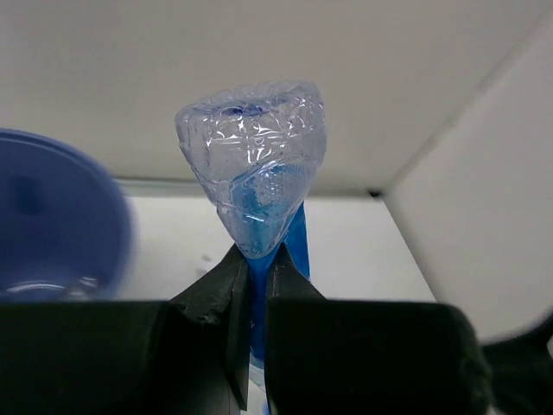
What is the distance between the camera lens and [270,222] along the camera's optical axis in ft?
0.375

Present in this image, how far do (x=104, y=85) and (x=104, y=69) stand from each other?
0.090ft

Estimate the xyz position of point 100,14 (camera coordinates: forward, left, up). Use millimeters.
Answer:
(433, 227, 254)

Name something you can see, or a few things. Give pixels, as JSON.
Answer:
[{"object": "clear plastic bottle", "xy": [255, 156]}]

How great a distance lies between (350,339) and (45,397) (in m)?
0.027

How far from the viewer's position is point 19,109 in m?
0.512

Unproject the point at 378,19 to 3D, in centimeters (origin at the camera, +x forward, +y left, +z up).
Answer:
(53.6, -16.3, 30.5)

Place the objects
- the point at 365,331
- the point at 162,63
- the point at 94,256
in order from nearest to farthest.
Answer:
the point at 365,331
the point at 94,256
the point at 162,63

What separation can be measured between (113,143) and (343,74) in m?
0.432

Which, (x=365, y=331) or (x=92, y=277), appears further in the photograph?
(x=92, y=277)

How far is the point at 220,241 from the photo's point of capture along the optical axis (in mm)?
674

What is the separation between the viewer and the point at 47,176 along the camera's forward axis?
1.216 feet

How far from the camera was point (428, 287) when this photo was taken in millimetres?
812

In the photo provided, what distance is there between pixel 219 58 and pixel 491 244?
0.639 meters

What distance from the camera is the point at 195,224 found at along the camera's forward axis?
2.218ft

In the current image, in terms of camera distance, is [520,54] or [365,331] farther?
[520,54]

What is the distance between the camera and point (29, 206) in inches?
15.76

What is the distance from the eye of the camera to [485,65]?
671 mm
